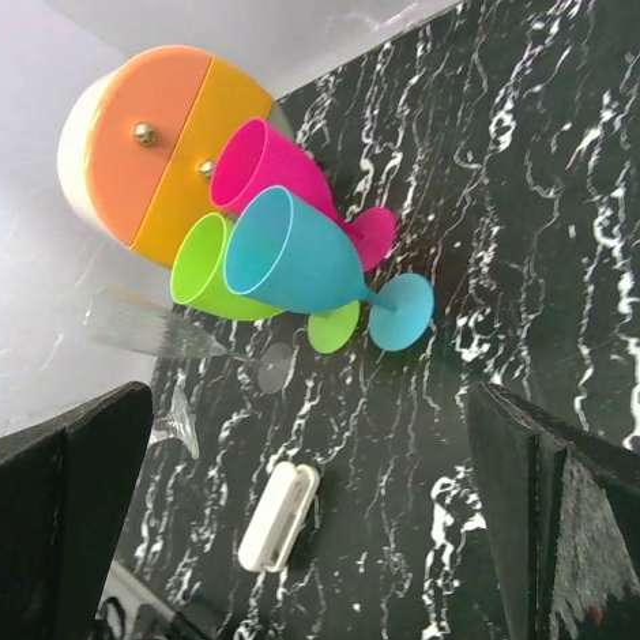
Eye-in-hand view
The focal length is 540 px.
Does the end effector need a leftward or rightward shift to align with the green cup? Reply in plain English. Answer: Left, I think.
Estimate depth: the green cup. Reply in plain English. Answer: I'd estimate 45.6 centimetres.
